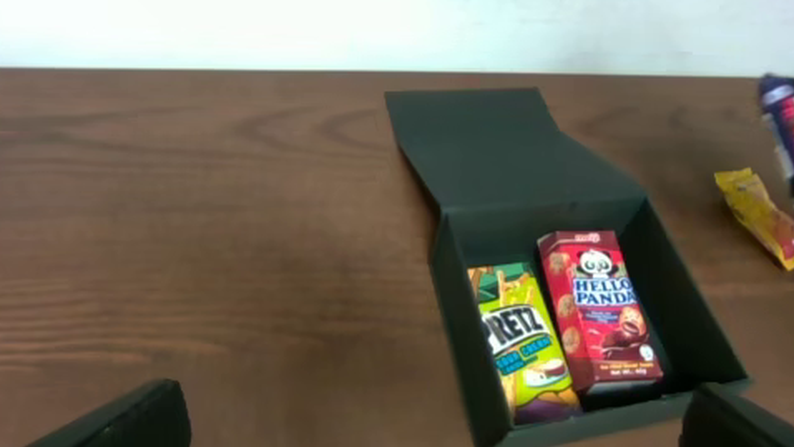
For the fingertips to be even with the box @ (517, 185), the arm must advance 39 cm.
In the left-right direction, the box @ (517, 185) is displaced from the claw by 8 cm to the right.
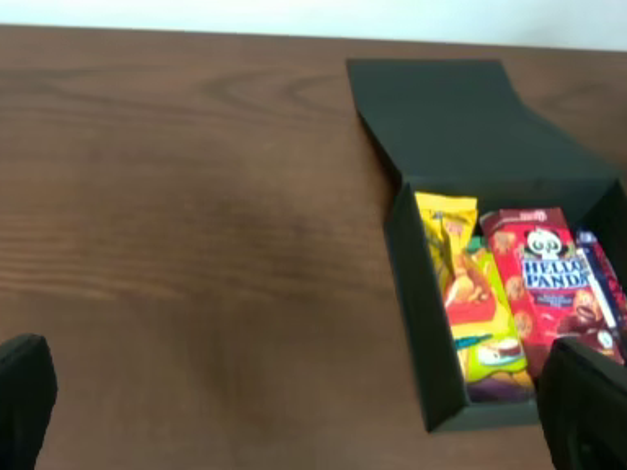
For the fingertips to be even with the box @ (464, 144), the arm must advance 40 cm.
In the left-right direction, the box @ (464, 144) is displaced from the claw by 16 cm to the right.
